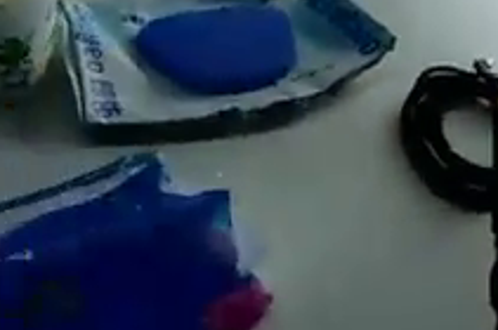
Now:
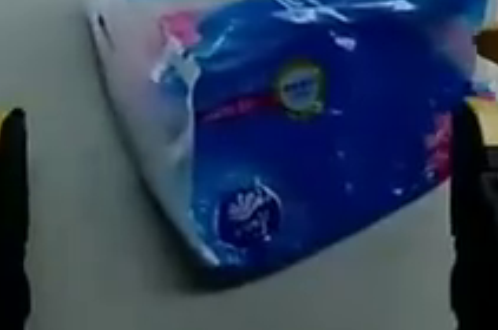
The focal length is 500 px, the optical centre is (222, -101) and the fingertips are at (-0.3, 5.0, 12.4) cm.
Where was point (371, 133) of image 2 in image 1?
[139, 321]
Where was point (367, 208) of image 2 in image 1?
out of view
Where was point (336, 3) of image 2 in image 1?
[102, 222]
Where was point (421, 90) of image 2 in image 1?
[187, 283]
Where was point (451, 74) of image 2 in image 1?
[219, 266]
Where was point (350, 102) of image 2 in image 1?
[114, 301]
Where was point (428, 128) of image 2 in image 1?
[202, 312]
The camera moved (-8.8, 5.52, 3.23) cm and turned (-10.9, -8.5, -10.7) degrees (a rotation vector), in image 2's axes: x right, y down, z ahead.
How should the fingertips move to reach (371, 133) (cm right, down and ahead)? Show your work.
Same point in image 1: (139, 321)
Lens distortion: too large to triangulate
Depth by eye ≈ 14.4 cm
Right of the camera ≈ 4.8 cm
Down from the camera ≈ 7.5 cm
From the fingertips = (right, down, depth) - fingertips = (4.8, 7.5, 14.4) - (-0.3, 5.0, 12.4) = (5.1, 2.5, 2.0) cm
Between the fingers? no
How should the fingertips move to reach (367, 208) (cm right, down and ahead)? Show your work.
Same point in image 1: out of view, so can't triangulate
Depth by eye ≈ 13.1 cm
Right of the camera ≈ 4.5 cm
Down from the camera ≈ 9.7 cm
From the fingertips = (right, down, depth) - fingertips = (4.5, 9.7, 13.1) - (-0.3, 5.0, 12.4) = (4.8, 4.7, 0.7) cm
Between the fingers? no
